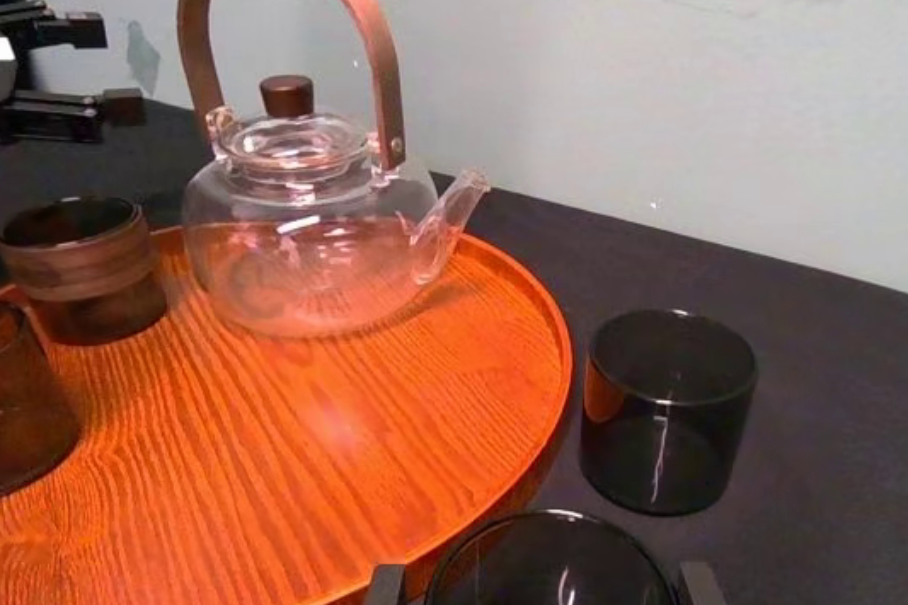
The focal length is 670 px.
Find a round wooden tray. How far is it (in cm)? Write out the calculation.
Location: (247, 471)
Edge pixels: (70, 458), (552, 458)
Apparent size = 552 - 70 = 482 px
True size ≈ 20.9 cm
Depth = focal length * true size / apparent size = 670 * 20.9 / 482 = 29.1 cm
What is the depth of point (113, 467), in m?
0.285
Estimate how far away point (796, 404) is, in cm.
32.4
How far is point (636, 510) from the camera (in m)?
0.268
